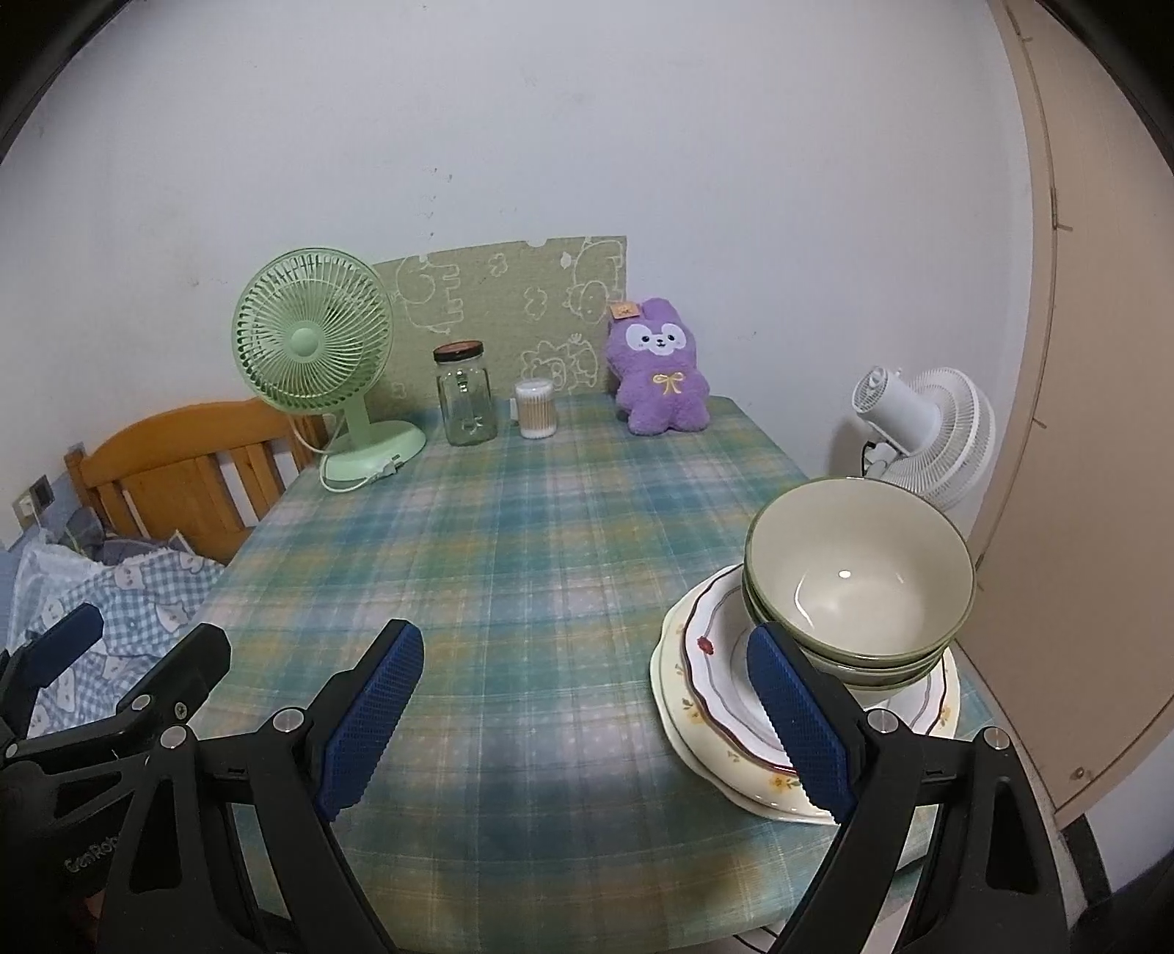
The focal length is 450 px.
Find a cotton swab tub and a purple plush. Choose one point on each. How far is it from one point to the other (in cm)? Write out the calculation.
Cotton swab tub: pixel (535, 410), depth ≈ 61.8 cm
Purple plush: pixel (660, 366), depth ≈ 60.8 cm
Difference across the image ≈ 18.6 cm
Depth difference = 61.8 − 60.8 = 1.0 cm
Straight-line distance = √(difference across the image² + depth difference²) = √(18.6² + 1.0²) = 18.6 cm
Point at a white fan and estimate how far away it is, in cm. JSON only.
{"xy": [924, 434], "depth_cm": 60.3}
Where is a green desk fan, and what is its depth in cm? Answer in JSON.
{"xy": [316, 352], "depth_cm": 43.9}
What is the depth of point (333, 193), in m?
0.518
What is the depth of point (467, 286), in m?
0.640
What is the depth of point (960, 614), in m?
0.146
